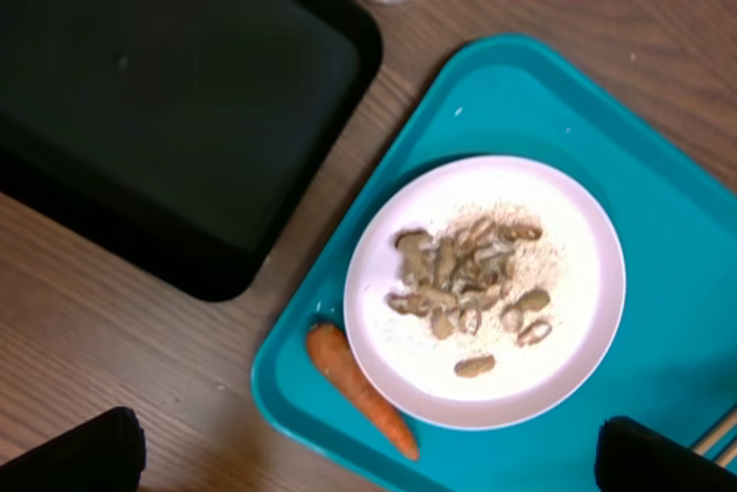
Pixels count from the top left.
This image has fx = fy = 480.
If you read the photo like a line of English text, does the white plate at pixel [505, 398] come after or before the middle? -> After.
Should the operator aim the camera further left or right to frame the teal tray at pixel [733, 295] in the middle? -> Right.
